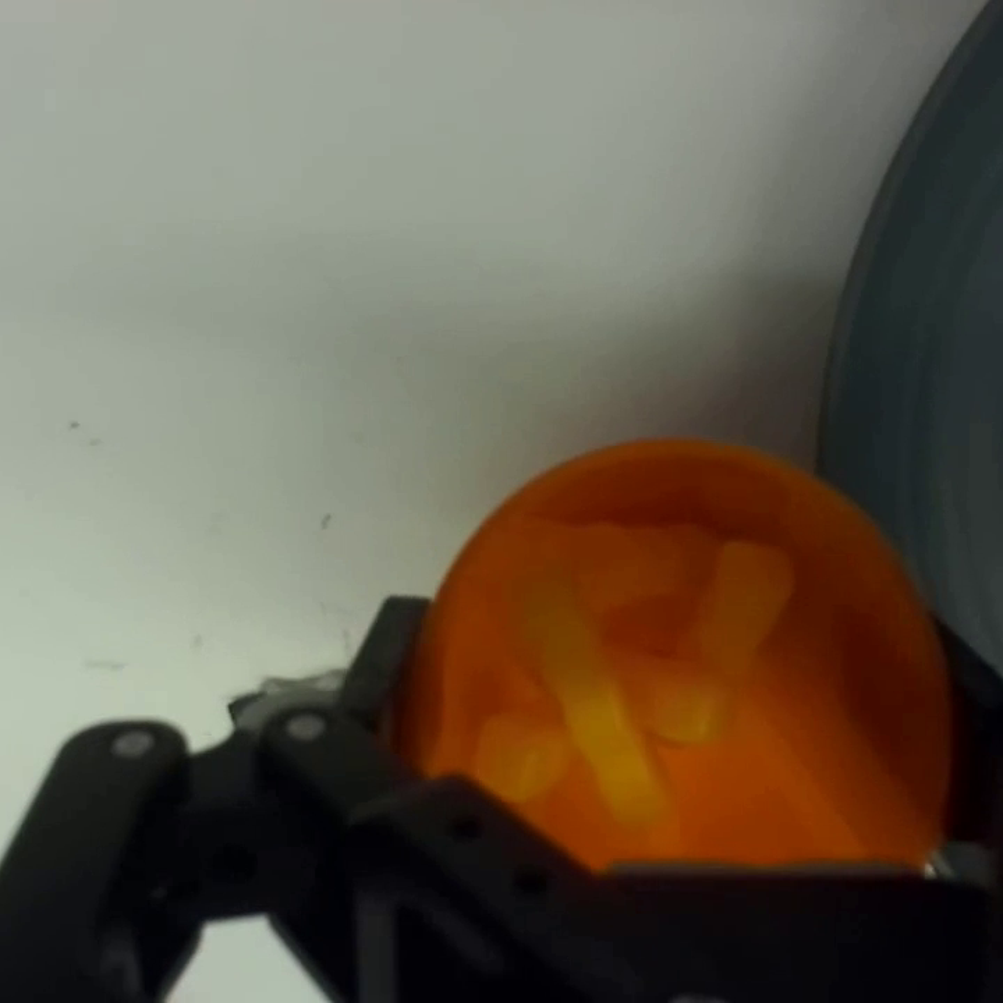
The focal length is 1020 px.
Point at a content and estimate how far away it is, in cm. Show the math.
Location: (601, 725)
Edge pixels: (597, 790), (676, 528)
Span in the image = √((676 − 597)² + (790 − 528)²) = 274 px
Actual span ≈ 3.9 cm
Depth = focal length × actual span / span in the image = 1020 × 3.9 / 274 = 14.5 cm
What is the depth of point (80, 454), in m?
0.23
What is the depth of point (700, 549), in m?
0.15
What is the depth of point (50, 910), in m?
0.09
